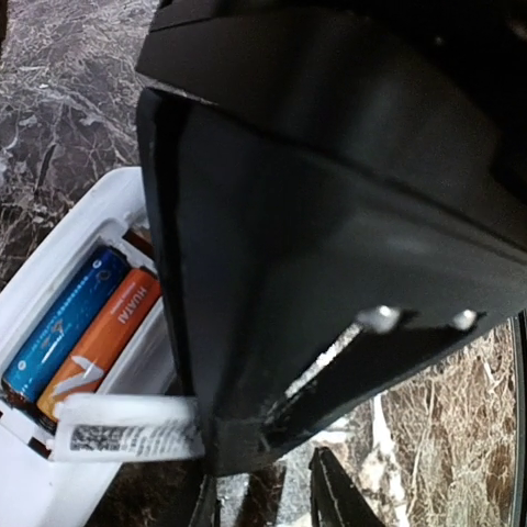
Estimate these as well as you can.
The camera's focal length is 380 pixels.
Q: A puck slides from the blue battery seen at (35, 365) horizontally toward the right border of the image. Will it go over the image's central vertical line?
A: Yes
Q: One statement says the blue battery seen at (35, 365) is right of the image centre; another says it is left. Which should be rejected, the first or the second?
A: The first
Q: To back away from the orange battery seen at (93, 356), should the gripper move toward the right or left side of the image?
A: Right
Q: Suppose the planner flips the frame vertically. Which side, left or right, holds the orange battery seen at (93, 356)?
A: Left
